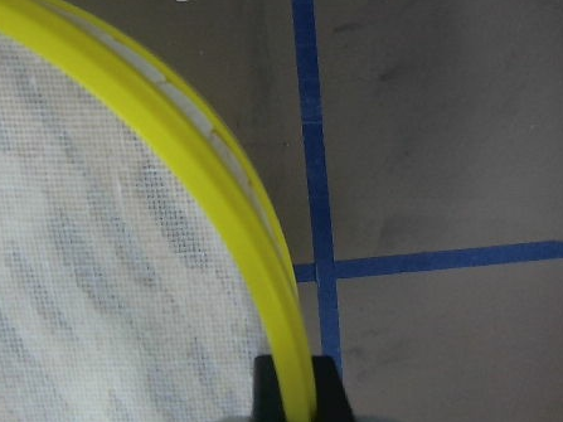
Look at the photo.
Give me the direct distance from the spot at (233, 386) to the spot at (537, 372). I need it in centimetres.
21.9 centimetres.
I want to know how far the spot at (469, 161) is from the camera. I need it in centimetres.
29.1 centimetres.
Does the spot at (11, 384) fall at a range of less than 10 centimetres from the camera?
No.
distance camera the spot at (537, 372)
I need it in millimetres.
324 millimetres.
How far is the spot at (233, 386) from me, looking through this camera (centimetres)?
16.8 centimetres.
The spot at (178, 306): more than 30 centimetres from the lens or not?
No.
